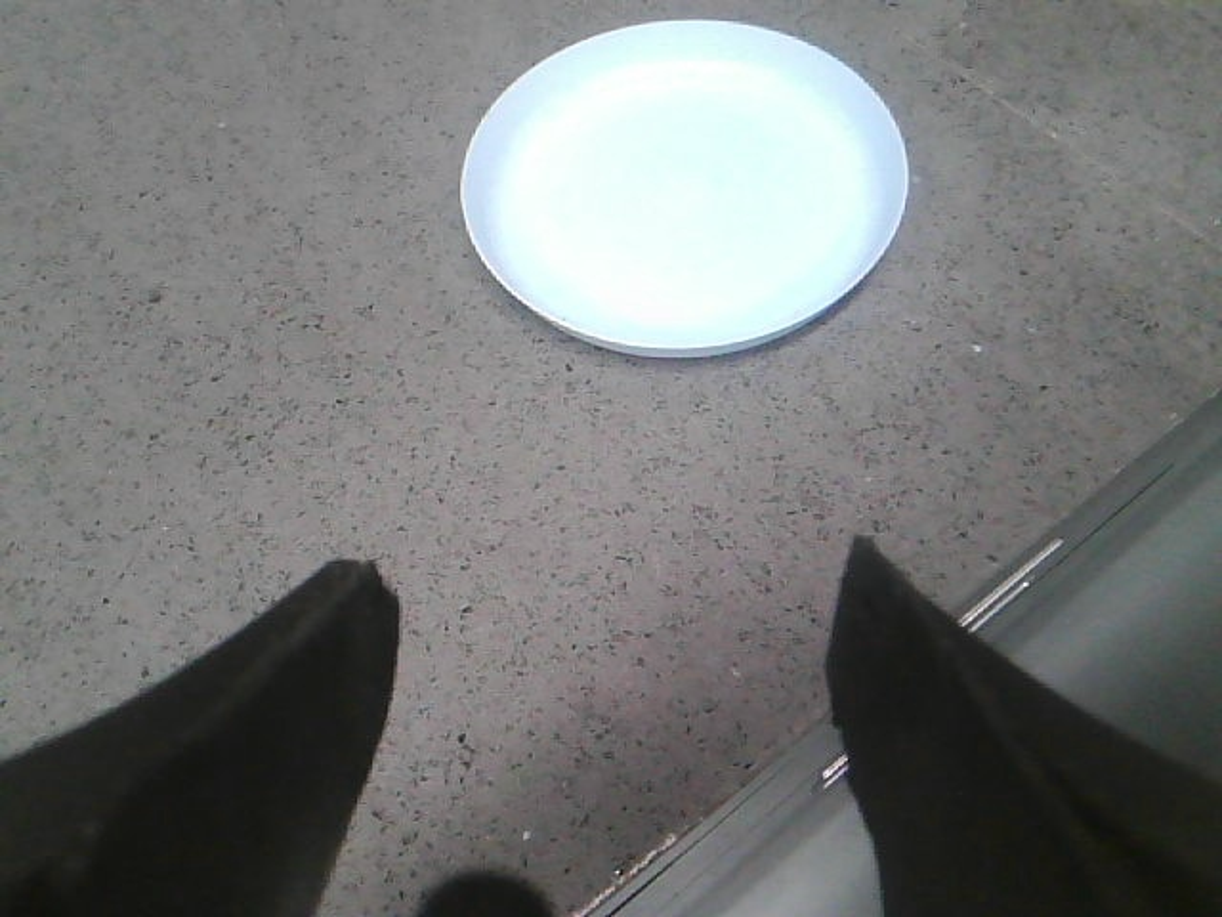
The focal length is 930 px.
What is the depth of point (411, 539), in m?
0.334
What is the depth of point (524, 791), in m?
0.288
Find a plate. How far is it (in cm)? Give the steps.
Location: (680, 186)
Edges: (463, 189), (905, 189)
Size in the image = 905 - 463 = 442 px
Actual size ~ 18.1 cm
Distance from the camera = focal length * actual size / size in the image = 930 * 18.1 / 442 = 38.1 cm
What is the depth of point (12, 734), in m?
0.309
